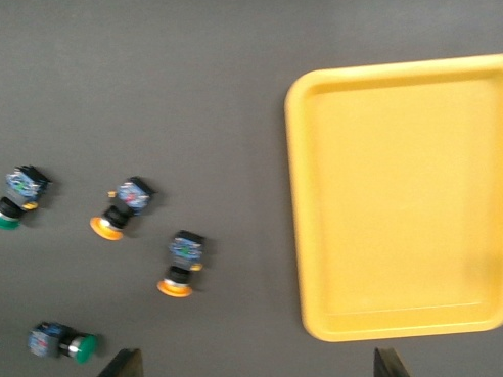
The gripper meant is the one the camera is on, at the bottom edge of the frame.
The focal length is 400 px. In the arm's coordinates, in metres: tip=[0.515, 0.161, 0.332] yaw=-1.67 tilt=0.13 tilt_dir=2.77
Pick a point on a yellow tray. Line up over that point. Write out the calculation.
Yellow tray: at (409, 152)
Where the gripper would land: (274, 206)
Error right in the picture ≈ 0.161 m
Error up in the picture ≈ 0.065 m
Picture right, in the arm's axes = (cos(yaw), sin(yaw)) = (cos(-1.67), sin(-1.67)) = (-0.099, -0.995)
Picture up, in the arm's axes = (-sin(yaw), cos(yaw)) = (0.995, -0.099)
Move = error right × picture right + error up × picture up = 0.161 × (-0.099, -0.995) + 0.065 × (0.995, -0.099) = (0.049, -0.167) m
Target = tip + move = (0.515, 0.161) + (0.049, -0.167) = (0.564, -0.006) m
Length of the move = √(0.049² + (-0.167)²) = 0.174 m
Lined up before the move (within 0.02 m)? 0.174 ≥ 0.02, so no
